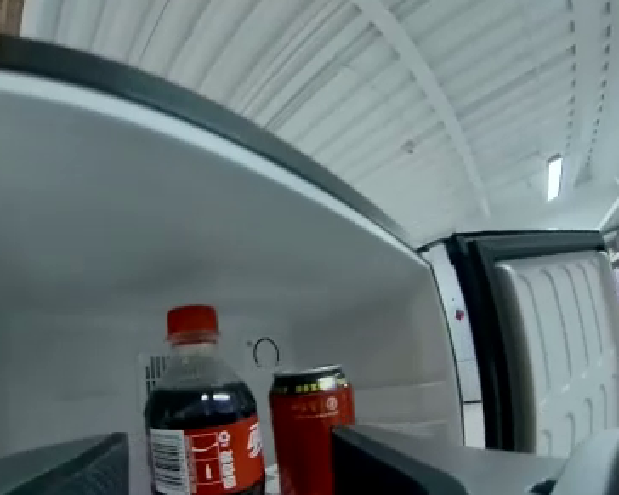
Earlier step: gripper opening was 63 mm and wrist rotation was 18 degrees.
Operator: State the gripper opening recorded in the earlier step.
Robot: 63 mm
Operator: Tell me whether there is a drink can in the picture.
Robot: Yes, there is a drink can in the picture.
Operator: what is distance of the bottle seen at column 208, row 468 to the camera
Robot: Approx. 75 millimetres
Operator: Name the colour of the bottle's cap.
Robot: Red
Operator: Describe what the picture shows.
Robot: A dark-liquid drink bottle and a can stand inside a white, fridge-like compartment with its door open, with parts of a dark gripper at the bottom and a white ceiling above.
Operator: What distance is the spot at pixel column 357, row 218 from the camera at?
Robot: Approx. 155 millimetres
